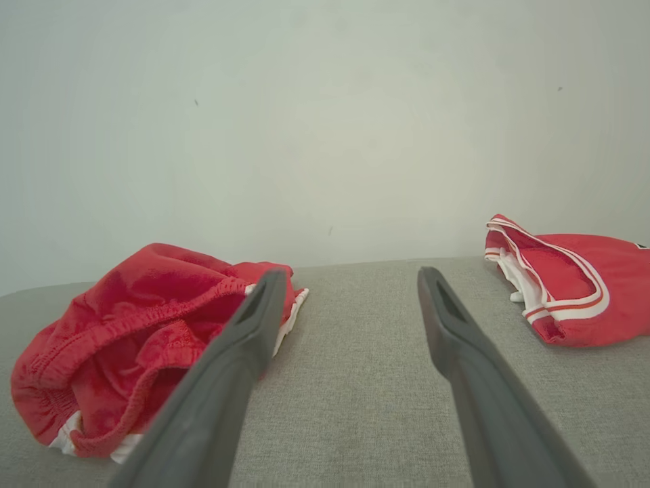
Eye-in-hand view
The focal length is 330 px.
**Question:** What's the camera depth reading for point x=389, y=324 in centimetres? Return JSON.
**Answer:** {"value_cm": 30.6}

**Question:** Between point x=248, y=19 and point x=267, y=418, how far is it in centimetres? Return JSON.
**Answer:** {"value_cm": 56.1}

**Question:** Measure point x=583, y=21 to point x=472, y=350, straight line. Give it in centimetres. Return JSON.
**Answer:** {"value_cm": 60.9}

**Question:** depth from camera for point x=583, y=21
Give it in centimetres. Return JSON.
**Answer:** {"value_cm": 44.6}

